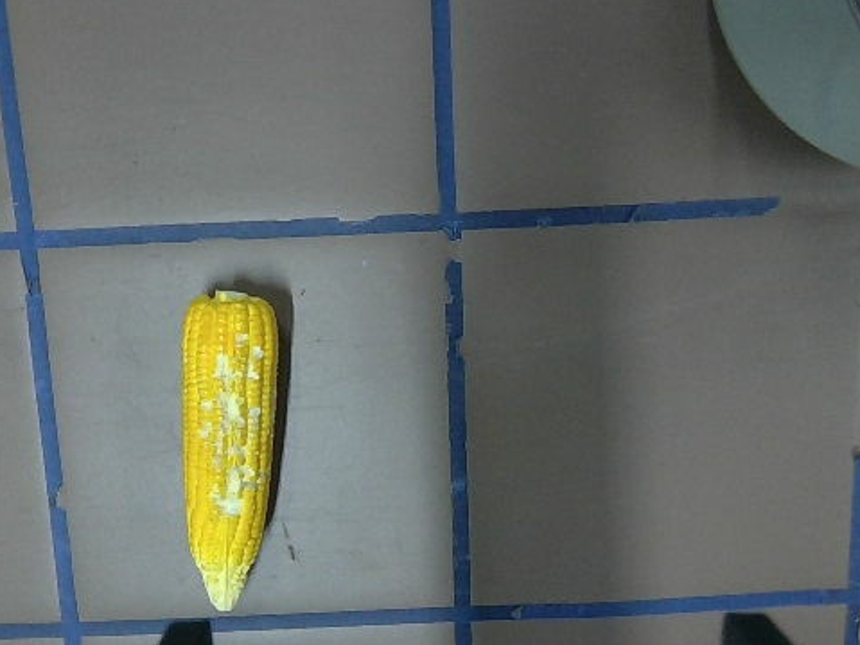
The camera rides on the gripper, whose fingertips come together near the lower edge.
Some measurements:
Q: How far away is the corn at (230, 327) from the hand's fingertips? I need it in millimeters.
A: 301 millimeters
